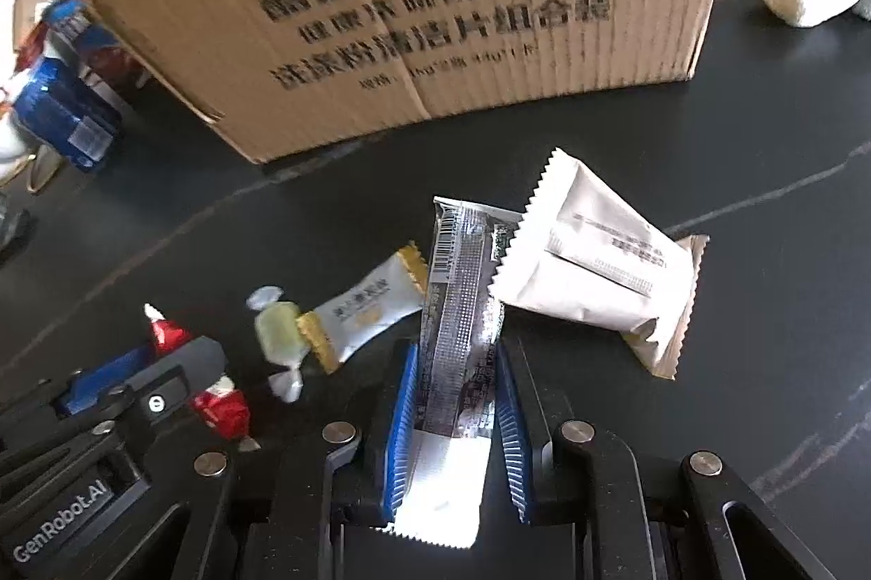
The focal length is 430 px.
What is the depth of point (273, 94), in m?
0.166
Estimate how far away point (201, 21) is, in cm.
12.2
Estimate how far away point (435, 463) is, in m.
0.107
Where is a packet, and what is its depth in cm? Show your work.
Pixel: (393, 290)
Opposite edges: (355, 286), (385, 329)
Size in pixels = √((385 − 355)² + (329 − 286)²) = 52 px
Actual size ≈ 2.0 cm
Distance from the camera = focal length × actual size / size in pixels = 430 × 2.0 / 52 = 16.5 cm
